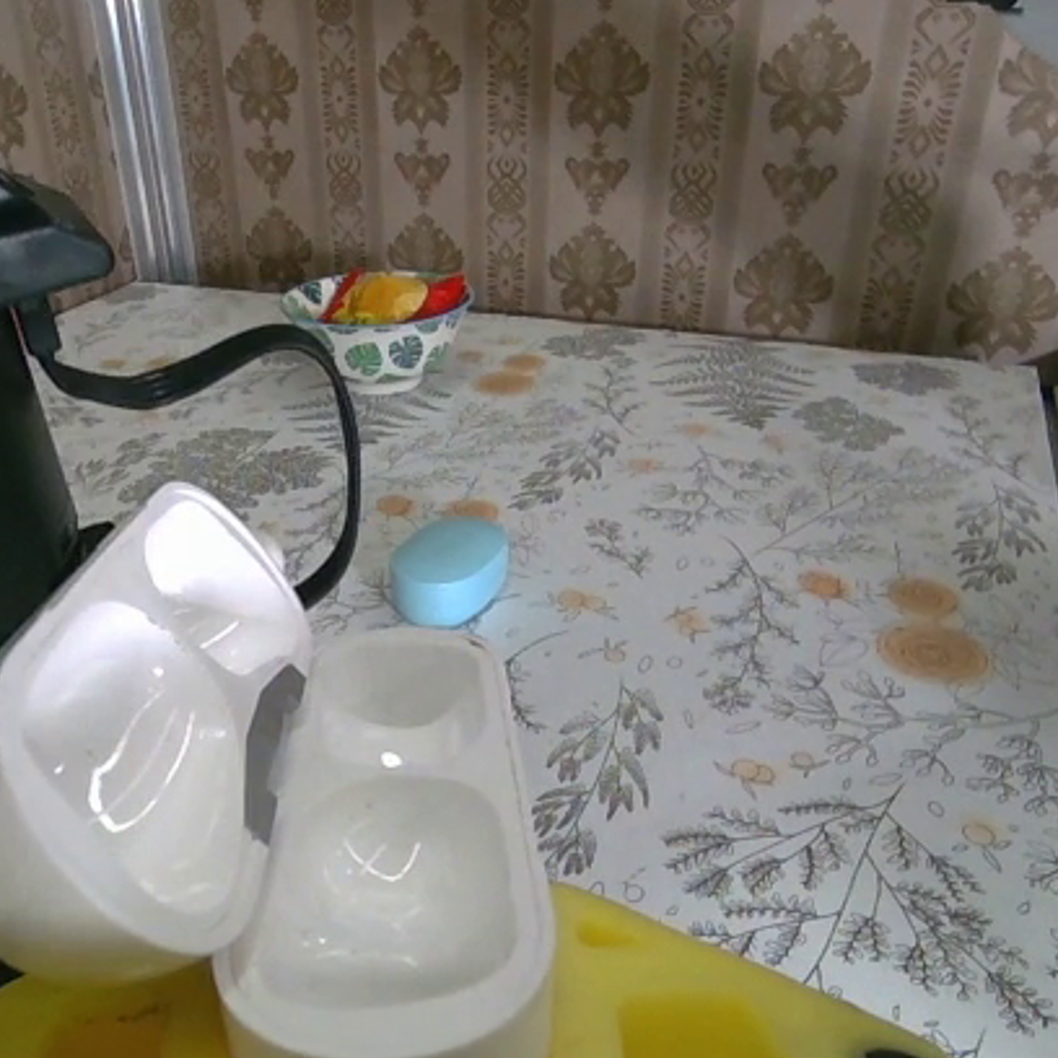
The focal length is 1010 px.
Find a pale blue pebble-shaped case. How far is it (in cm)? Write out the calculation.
Location: (447, 574)
Edges: (390, 573), (504, 573)
Span in pixels = 504 - 390 = 114 px
Physical span ~ 4.7 cm
Distance from the camera = focal length * physical span / span in pixels = 1010 * 4.7 / 114 = 41.6 cm
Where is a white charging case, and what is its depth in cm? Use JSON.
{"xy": [392, 857], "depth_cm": 6.5}
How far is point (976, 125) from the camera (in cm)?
62.4
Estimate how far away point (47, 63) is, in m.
0.789
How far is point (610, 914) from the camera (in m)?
0.080
